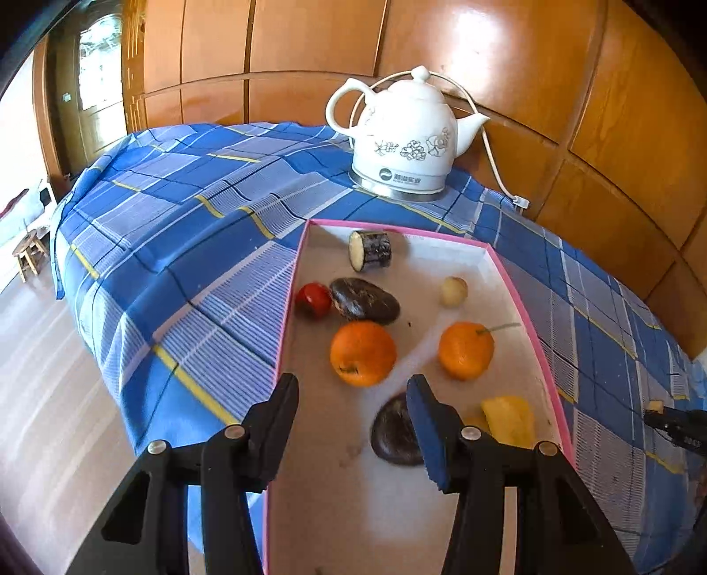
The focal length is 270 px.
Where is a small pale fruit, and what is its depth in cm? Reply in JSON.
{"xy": [455, 290], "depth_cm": 21.4}
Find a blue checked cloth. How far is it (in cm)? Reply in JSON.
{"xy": [175, 238], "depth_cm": 24.4}
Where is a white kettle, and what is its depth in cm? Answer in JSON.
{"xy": [408, 136], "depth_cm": 28.8}
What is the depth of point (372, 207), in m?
0.324
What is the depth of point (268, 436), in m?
0.076
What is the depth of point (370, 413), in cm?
15.9
